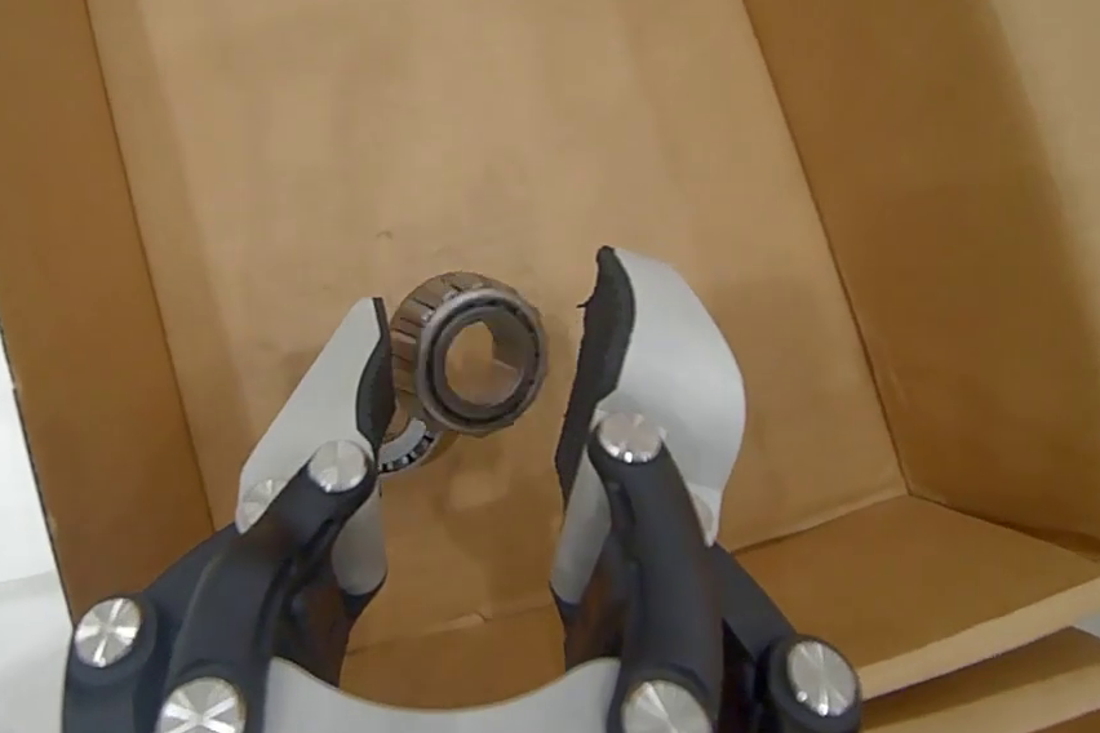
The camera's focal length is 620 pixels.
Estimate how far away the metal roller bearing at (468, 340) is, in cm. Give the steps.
Physical span ≈ 3.5 cm
Opposite edges: (463, 271), (475, 434)
Span in pixels = √((475 − 463)² + (434 − 271)²) = 163 px
Depth = focal length × physical span / span in pixels = 620 × 3.5 / 163 = 13.3 cm
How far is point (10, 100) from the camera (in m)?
0.149
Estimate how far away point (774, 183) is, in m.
0.176
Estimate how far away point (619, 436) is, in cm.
8.3
